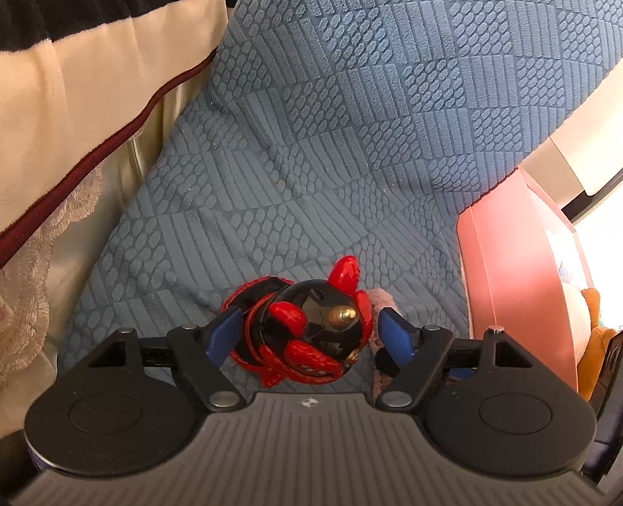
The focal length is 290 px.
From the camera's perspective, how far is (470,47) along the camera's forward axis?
0.20 m

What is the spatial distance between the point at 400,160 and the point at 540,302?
0.734 ft

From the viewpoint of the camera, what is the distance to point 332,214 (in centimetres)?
27.9

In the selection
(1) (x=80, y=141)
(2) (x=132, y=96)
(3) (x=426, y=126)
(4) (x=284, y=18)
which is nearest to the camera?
(1) (x=80, y=141)

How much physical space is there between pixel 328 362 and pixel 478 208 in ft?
1.06

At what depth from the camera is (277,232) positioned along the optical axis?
243mm

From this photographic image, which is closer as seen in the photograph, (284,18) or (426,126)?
(284,18)

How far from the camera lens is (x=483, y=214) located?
33.8cm

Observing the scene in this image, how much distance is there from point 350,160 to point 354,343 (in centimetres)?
22.9

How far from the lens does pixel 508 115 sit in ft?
0.81

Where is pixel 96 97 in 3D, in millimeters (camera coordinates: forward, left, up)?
(118, 130, 89)

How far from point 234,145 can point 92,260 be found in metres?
0.16

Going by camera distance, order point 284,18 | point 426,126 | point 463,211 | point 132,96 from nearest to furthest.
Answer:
1. point 132,96
2. point 284,18
3. point 426,126
4. point 463,211

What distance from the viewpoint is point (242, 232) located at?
228mm

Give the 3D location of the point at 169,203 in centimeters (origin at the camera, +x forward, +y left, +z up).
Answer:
(20.8, 11.6, 3.5)

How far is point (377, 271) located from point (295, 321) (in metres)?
0.16

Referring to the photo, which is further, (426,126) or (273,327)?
(426,126)

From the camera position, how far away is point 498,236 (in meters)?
0.31

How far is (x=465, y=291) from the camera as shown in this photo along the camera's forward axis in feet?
1.04

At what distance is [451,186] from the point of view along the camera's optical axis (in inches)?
13.08

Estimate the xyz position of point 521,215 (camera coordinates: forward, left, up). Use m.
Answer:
(0.284, -0.241, 0.038)

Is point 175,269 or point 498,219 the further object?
point 498,219

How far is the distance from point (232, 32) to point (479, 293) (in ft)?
1.29
